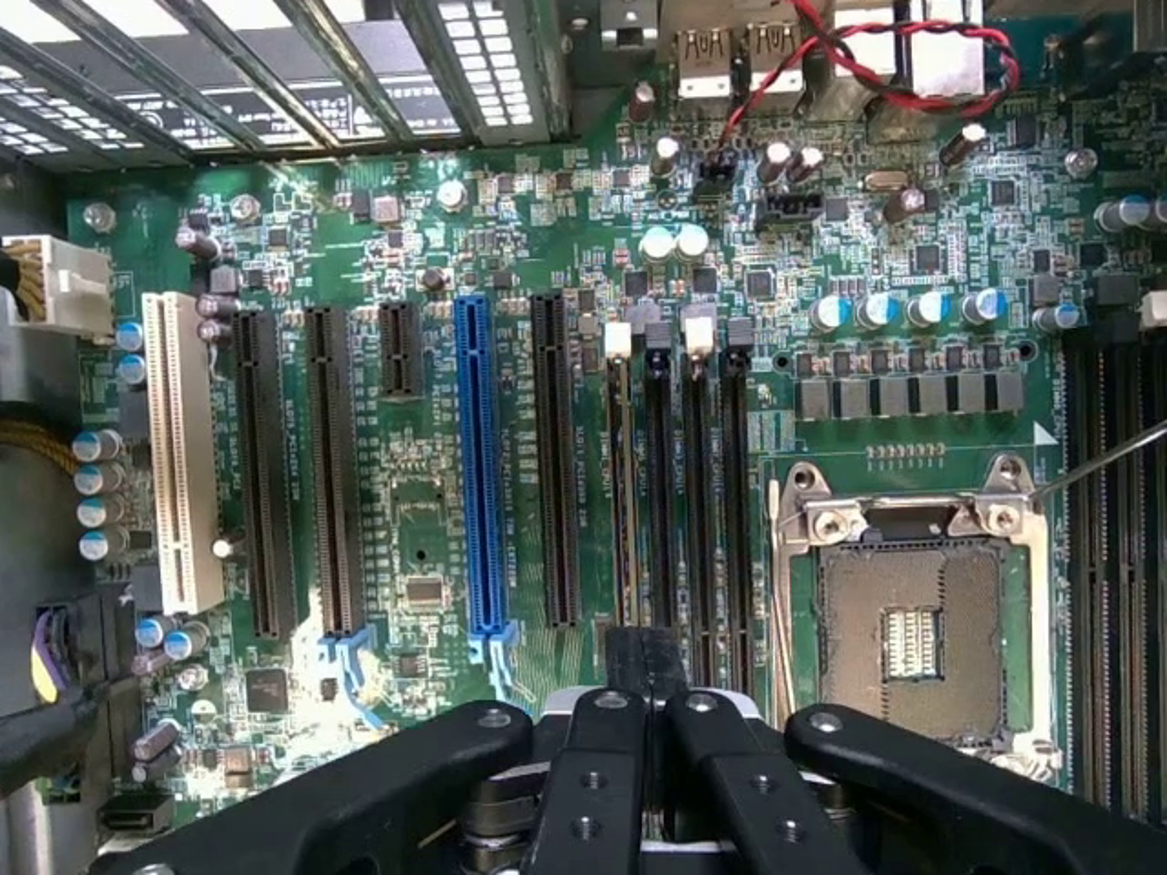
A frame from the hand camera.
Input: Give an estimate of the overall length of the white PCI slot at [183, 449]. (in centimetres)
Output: I make the white PCI slot at [183, 449] about 8.3 cm.
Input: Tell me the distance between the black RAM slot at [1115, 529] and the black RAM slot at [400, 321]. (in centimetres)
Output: 20.1 cm
